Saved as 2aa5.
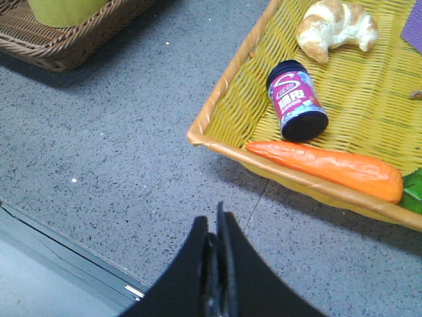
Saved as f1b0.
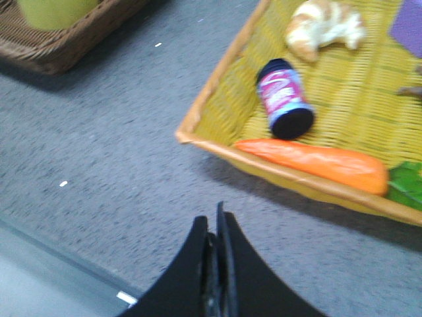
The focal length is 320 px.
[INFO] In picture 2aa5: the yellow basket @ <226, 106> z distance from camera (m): 0.323
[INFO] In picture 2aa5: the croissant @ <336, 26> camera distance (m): 0.409
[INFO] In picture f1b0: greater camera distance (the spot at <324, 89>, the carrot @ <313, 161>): spot at <324, 89>
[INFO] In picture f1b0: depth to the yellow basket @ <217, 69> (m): 0.341
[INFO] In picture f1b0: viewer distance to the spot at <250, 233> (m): 0.299
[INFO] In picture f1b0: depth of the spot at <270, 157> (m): 0.311
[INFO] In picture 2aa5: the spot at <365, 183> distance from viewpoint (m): 0.278
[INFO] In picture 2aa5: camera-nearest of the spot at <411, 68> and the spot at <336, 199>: spot at <336, 199>
